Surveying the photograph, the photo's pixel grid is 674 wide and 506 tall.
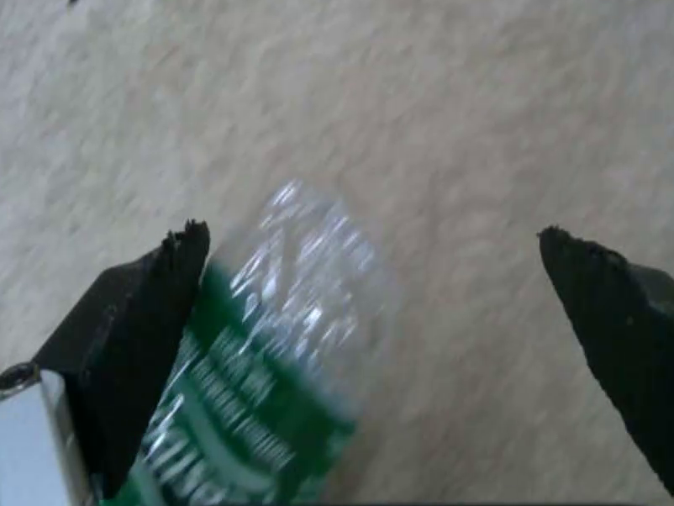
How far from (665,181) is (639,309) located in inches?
4.47

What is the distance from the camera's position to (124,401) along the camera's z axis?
82 mm

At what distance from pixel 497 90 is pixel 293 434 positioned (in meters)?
0.152

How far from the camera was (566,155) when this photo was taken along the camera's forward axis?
0.175m

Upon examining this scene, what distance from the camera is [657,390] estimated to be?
0.263 ft

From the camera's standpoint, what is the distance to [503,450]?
0.147 meters

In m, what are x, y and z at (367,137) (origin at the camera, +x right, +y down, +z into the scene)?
(0.014, -0.041, 0.193)

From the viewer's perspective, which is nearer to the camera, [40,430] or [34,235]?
[40,430]

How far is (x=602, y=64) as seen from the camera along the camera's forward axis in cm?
18.6

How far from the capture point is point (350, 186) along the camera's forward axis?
187 millimetres

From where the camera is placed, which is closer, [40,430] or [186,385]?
[40,430]

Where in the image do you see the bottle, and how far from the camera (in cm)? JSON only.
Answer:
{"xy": [276, 339], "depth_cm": 10.8}

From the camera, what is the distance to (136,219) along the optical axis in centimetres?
20.0

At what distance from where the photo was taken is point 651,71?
0.593 ft

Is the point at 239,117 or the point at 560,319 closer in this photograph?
the point at 560,319

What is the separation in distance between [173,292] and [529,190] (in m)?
0.145

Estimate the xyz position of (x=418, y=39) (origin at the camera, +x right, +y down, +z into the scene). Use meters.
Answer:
(0.042, -0.082, 0.206)

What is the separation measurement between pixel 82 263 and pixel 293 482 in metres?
0.147
